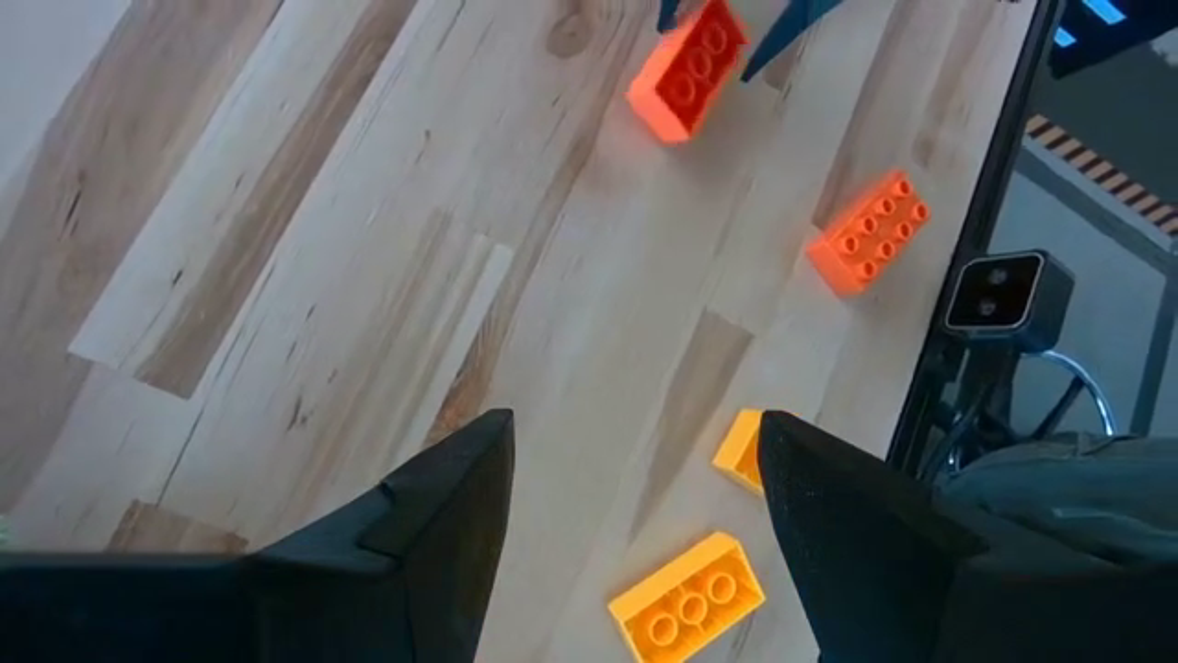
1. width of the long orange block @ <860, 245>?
35 mm
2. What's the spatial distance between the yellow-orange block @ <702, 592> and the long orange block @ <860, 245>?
187 mm
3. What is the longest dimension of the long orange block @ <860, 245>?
67 mm
